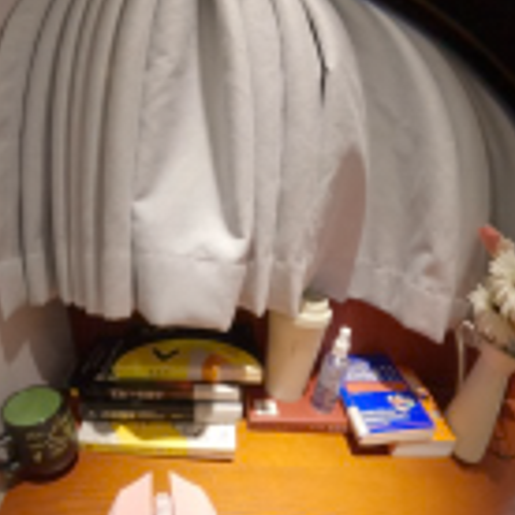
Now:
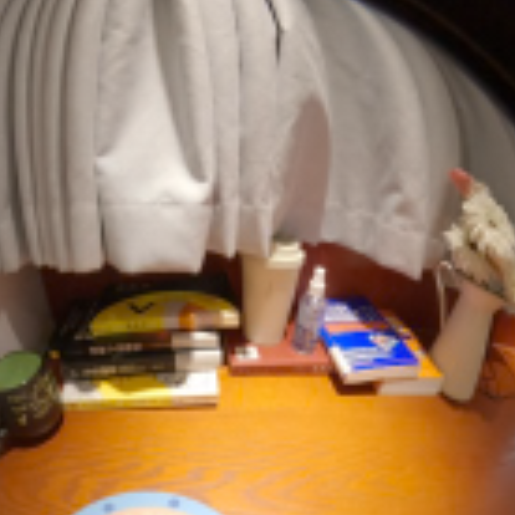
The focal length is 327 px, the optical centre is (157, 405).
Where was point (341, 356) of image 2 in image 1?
[359, 417]
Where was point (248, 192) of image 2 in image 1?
[282, 249]
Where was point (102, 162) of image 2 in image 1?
[139, 207]
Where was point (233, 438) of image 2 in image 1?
[245, 495]
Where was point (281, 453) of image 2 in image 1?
[291, 513]
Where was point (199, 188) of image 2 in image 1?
[235, 245]
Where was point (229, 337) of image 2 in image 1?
[250, 393]
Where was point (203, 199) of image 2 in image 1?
[238, 257]
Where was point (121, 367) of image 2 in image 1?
[140, 412]
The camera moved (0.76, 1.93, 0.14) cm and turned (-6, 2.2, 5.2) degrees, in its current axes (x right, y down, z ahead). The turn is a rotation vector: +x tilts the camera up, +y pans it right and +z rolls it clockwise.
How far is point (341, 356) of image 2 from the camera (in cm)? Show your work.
In image 1: (359, 417)
Lens distortion: too large to triangulate
Depth ≈ 41.8 cm
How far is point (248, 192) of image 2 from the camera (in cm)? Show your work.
In image 1: (282, 249)
Lens distortion: too large to triangulate
Depth ≈ 28.3 cm
